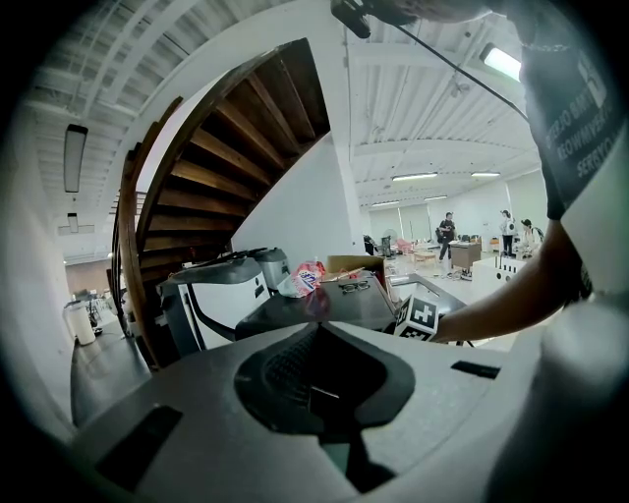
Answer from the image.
(1) What's the distance to the machine located at [271, 267] from the camera position? Tell me briefly.
Solution: Roughly 1.47 m from the viewpoint.
(2) Given the spot at [415, 218] and the spot at [432, 324], return the one farther from the camera. Tell me briefly.
Solution: The spot at [415, 218] is the farther one.
(3) Tell me the distance from the viewpoint to the spot at [383, 153]. Tell me briefly.
Solution: About 2.19 m from the camera.
(4) Need depth of the spot at [318, 184] from the camera. Tell me briefly.
Solution: It's about 1.81 m away.
(5) Which one is more in the foreground, the spot at [369, 132] or the spot at [240, 185]? Tell me briefly.
Solution: The spot at [240, 185] is nearer the lens.
(6) How far back from the lens is the spot at [353, 135]? Tell me briefly.
Solution: 1.62 m from the camera.
(7) I'm wondering how far the spot at [318, 184] is from the machine located at [271, 267]. Tell me briefly.
Solution: It's about 1.18 m.
(8) In the actual world, the spot at [432, 324] is how far from the spot at [353, 135]? Tell me briefly.
Solution: roughly 2.17 m
